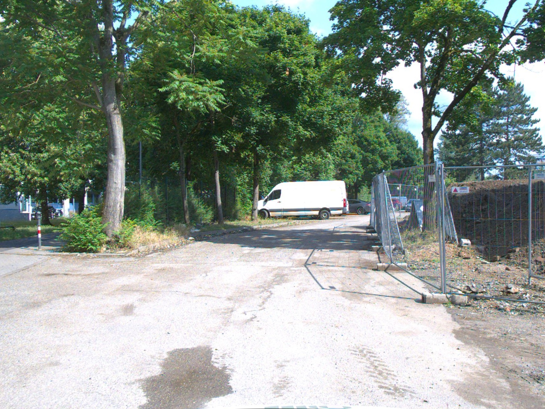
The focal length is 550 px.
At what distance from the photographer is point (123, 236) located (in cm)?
1537

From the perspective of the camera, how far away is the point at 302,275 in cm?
1105

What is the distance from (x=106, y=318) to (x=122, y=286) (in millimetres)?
2632

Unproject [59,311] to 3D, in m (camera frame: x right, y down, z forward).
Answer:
(-2.96, 1.40, 7.66)

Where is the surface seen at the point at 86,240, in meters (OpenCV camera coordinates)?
(-5.03, 0.92, 14.96)

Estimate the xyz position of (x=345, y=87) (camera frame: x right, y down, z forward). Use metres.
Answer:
(2.27, -3.44, 16.96)

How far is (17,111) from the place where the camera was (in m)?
14.6

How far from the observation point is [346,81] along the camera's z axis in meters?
16.7

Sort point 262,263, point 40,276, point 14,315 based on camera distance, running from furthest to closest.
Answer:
point 262,263 → point 40,276 → point 14,315

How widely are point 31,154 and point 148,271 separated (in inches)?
803

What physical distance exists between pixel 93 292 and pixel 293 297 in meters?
3.32

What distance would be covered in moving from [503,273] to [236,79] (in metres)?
12.2

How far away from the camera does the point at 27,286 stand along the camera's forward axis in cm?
985

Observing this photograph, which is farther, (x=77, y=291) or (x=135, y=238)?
(x=135, y=238)

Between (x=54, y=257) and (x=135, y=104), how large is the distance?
591cm

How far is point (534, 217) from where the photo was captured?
13.5m

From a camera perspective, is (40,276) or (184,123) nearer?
(40,276)

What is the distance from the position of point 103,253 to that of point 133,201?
3.79 metres

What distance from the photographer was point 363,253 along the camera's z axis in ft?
47.3

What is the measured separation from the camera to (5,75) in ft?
52.6

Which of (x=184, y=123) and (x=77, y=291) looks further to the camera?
(x=184, y=123)

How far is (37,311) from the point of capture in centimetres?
753

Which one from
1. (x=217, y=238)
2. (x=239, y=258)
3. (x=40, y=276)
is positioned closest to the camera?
(x=40, y=276)
